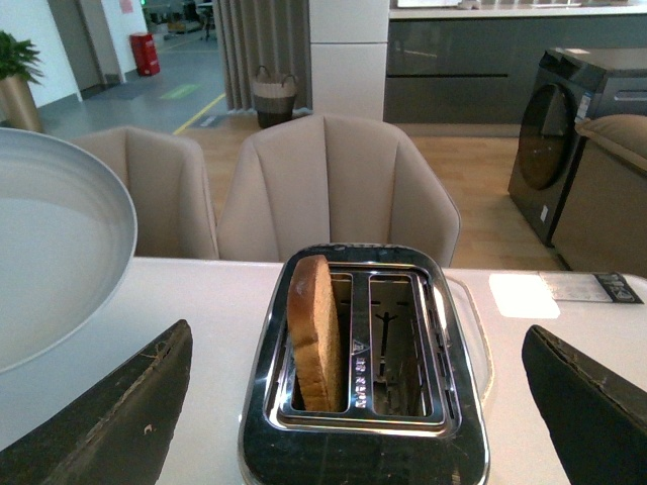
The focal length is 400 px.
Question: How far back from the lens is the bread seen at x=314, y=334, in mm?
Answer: 268mm

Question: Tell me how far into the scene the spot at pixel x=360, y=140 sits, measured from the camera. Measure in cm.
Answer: 87.7cm

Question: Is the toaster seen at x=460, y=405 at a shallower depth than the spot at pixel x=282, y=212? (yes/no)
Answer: yes

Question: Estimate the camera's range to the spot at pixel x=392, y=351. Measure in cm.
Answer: 42.3cm

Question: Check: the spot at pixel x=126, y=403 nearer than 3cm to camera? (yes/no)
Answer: no

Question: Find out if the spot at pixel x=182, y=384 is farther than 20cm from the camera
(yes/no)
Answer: no

